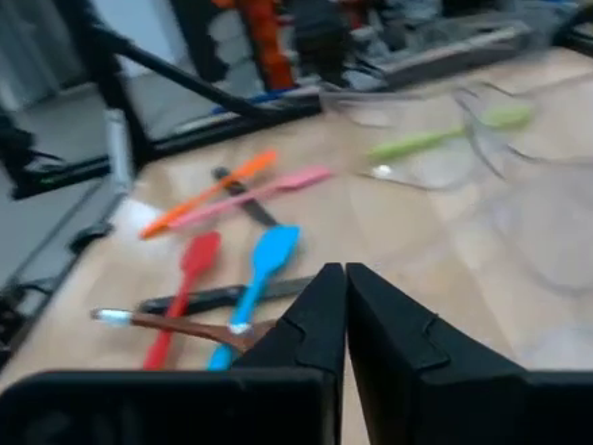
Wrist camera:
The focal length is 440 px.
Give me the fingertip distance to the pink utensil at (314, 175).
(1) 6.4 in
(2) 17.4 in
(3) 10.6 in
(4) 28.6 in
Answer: (2) 17.4 in
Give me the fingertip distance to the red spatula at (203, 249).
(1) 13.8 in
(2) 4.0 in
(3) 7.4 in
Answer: (1) 13.8 in
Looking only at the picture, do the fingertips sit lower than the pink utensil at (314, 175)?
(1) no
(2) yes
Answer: (2) yes
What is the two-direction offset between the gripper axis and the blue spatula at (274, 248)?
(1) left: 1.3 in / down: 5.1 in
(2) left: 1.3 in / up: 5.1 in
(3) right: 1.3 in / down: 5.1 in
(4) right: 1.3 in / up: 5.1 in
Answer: (1) left: 1.3 in / down: 5.1 in
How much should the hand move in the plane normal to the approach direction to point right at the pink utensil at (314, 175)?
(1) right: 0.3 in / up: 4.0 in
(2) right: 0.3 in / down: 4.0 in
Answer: (2) right: 0.3 in / down: 4.0 in
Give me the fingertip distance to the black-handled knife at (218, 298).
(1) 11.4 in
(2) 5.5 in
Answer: (1) 11.4 in
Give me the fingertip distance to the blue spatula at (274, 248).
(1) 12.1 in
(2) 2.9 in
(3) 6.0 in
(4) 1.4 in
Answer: (1) 12.1 in
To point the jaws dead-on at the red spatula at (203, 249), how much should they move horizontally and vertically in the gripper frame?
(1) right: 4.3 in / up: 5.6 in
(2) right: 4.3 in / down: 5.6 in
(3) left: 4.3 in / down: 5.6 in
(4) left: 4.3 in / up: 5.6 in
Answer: (3) left: 4.3 in / down: 5.6 in
